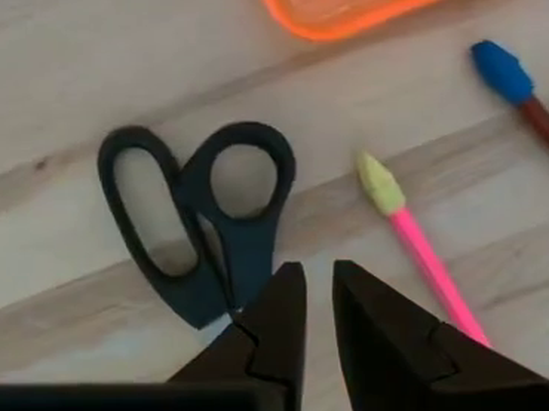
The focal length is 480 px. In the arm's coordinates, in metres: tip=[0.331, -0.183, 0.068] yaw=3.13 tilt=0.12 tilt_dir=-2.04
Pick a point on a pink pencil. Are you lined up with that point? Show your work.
Pink pencil: pixel (423, 254)
Spot straight below the gripper: (289, 199)
Error right in the image ~ 0.053 m
Error up in the image ~ -0.024 m
Image right, in the arm's axes = (cos(yaw), sin(yaw)) = (cos(3.13), sin(3.13)) = (-1.000, 0.012)
Image up, in the arm's axes = (-sin(yaw), cos(yaw)) = (-0.012, -1.000)
Move = error right * image right + error up * image up = 0.053 * (-1.000, 0.012) + (-0.024) * (-0.012, -1.000) = (-0.053, 0.025) m
Target = tip + move = (0.331, -0.183) + (-0.053, 0.025) = (0.278, -0.158) m
Length of the move = sqrt((-0.053)**2 + 0.025**2) = 0.059 m
Lined up (within 0.02 m)? 0.059 >= 0.02, so no
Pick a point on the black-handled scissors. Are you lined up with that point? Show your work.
Black-handled scissors: pixel (193, 209)
Spot straight below the gripper: (289, 199)
Error right in the image ~ -0.035 m
Error up in the image ~ -0.003 m
Image right, in the arm's axes = (cos(yaw), sin(yaw)) = (cos(3.13), sin(3.13)) = (-1.000, 0.012)
Image up, in the arm's axes = (-sin(yaw), cos(yaw)) = (-0.012, -1.000)
Move = error right * image right + error up * image up = -0.035 * (-1.000, 0.012) + (-0.003) * (-0.012, -1.000) = (0.035, 0.003) m
Target = tip + move = (0.331, -0.183) + (0.035, 0.003) = (0.366, -0.180) m
Length of the move = sqrt(0.035**2 + 0.003**2) = 0.035 m
Lined up (within 0.02 m)? 0.035 >= 0.02, so no
